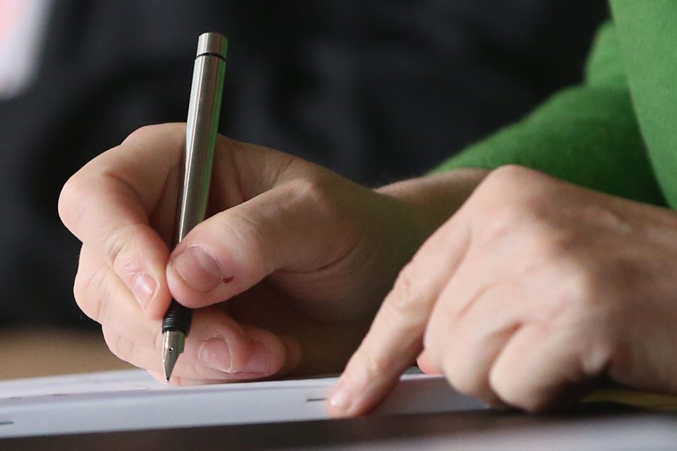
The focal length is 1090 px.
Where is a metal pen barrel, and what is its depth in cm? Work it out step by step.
Pixel: (197, 170)
Edges: (167, 378), (213, 32)
Apparent size = sqrt((213 - 167)^2 + (378 - 32)^2) = 349 px
True size: about 13.0 cm
Depth = focal length * true size / apparent size = 1090 * 13.0 / 349 = 40.6 cm
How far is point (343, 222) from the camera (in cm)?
41.3
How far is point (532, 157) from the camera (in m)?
0.534
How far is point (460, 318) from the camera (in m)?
0.313
